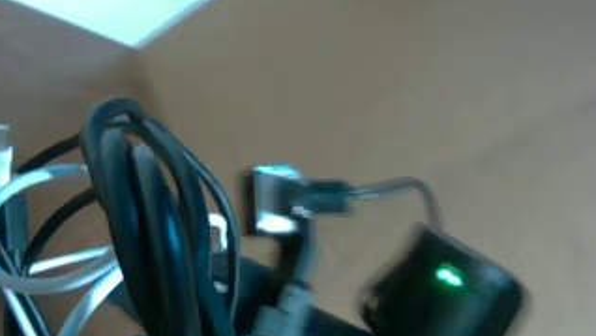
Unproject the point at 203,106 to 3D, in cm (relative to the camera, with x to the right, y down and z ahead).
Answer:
(-15.7, -10.1, 98.6)

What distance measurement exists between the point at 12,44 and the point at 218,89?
0.366 meters

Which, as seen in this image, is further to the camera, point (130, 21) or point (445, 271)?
point (130, 21)

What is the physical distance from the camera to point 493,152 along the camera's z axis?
883 mm

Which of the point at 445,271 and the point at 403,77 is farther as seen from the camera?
the point at 403,77

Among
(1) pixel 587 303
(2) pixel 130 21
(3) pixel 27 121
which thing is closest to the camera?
(3) pixel 27 121

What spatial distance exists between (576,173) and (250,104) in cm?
46.3

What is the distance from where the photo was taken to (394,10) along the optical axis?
2.986ft

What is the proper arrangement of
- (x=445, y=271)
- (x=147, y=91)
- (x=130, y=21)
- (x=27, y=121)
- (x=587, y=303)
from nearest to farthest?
1. (x=445, y=271)
2. (x=27, y=121)
3. (x=587, y=303)
4. (x=130, y=21)
5. (x=147, y=91)

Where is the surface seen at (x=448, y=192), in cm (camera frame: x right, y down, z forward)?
(20.6, 3.4, 89.8)

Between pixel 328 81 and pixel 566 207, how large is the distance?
0.362m

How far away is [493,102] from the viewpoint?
0.881 metres

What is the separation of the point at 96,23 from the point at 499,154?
0.609 meters

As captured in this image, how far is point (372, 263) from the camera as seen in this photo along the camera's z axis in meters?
0.923

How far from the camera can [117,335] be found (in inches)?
24.28

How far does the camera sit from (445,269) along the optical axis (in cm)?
33.6

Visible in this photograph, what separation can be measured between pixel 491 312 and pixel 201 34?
0.763 m

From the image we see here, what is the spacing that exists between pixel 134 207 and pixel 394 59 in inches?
33.67

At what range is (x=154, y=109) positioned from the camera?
990mm

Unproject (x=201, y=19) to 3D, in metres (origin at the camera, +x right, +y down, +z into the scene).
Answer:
(-0.161, -0.244, 0.989)

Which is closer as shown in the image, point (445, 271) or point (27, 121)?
point (445, 271)

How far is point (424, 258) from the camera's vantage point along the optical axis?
1.129ft

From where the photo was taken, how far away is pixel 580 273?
861mm
